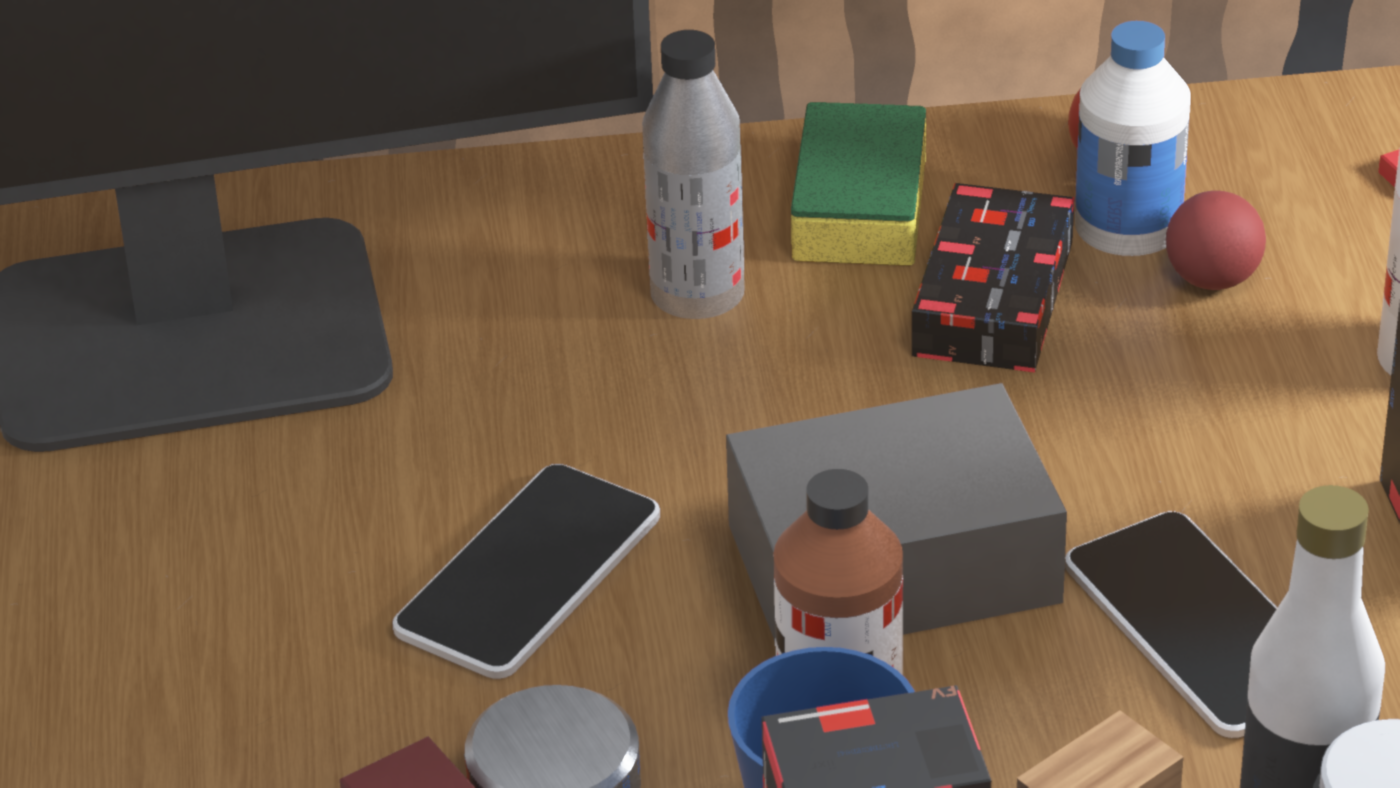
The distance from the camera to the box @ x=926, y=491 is 1.9 m.
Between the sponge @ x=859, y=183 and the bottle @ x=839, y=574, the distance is 0.4 m.
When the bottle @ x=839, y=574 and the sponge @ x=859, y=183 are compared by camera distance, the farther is the sponge.
